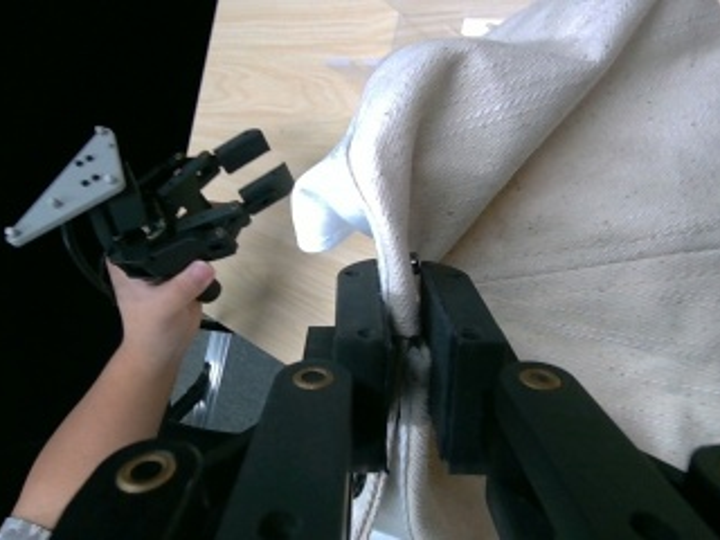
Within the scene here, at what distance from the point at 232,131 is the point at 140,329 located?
244mm

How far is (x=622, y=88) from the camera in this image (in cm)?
14.1

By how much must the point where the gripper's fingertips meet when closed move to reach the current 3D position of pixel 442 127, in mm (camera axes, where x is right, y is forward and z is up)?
(11, 3, 40)

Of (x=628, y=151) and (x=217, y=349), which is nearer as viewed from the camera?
(x=628, y=151)

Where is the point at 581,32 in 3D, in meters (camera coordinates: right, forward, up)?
(0.061, 0.135, 0.066)

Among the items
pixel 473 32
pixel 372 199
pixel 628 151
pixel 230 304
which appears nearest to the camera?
pixel 372 199

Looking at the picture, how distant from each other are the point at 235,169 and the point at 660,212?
1.015 ft

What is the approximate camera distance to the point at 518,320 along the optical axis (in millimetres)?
161

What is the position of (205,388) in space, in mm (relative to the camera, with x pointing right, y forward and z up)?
(-490, 1548, -375)

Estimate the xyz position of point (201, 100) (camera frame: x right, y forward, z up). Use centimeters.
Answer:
(-18.3, 56.0, 19.6)

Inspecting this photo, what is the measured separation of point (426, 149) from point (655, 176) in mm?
71

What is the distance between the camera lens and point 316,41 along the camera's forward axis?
0.442 meters

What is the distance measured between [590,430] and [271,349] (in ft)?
1.372

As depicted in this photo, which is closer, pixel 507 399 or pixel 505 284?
pixel 507 399

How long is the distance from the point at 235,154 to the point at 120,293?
0.440 feet

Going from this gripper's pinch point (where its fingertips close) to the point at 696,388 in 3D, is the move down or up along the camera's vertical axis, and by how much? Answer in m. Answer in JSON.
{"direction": "down", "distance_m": 0.027}

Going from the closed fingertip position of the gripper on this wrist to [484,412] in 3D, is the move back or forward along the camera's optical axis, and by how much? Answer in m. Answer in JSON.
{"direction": "back", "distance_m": 0.034}

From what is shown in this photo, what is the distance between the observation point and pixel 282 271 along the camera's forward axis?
0.456 m

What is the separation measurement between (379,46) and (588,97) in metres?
0.287

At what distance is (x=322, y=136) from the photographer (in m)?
0.431

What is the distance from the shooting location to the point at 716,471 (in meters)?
0.056

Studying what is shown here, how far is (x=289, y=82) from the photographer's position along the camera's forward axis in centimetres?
46.3

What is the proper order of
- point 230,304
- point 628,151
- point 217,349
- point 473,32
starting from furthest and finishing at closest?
point 217,349 → point 230,304 → point 473,32 → point 628,151

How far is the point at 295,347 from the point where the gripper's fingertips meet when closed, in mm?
338

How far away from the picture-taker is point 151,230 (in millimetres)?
332

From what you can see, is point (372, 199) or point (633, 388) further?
point (633, 388)

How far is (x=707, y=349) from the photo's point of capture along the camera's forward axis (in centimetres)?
13.4
